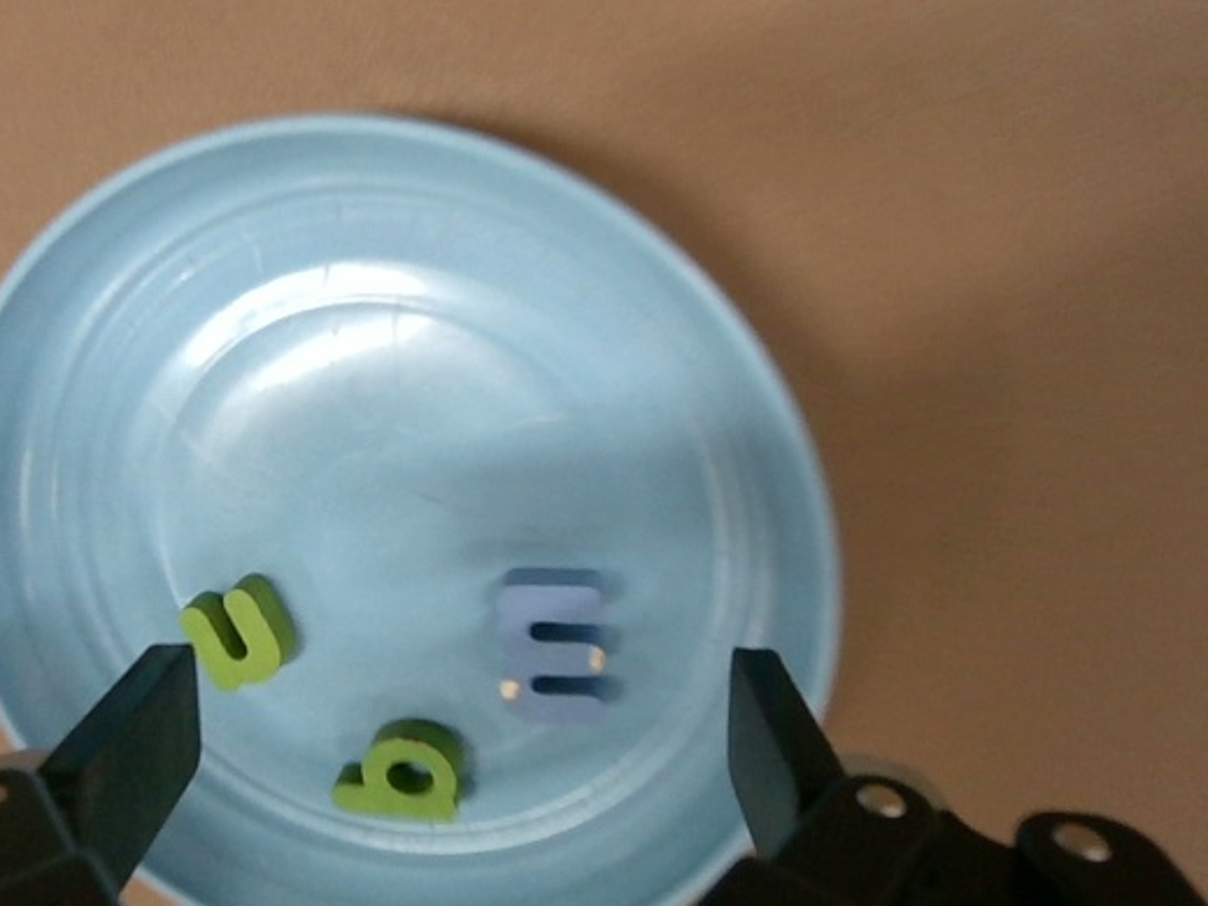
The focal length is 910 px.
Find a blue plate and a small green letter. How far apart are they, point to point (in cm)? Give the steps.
Blue plate: pixel (375, 364), depth ≈ 20.5 cm
Small green letter: pixel (406, 776), depth ≈ 22.5 cm
Difference in the image plane ≈ 10.3 cm
Depth difference = 22.5 - 20.5 = 2.0 cm
Distance = √(difference in the image plane² + depth difference²) = √(10.3² + 2.0²) = 10.5 cm
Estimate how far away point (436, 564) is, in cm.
21.4
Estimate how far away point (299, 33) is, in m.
0.196
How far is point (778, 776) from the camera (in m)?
0.120
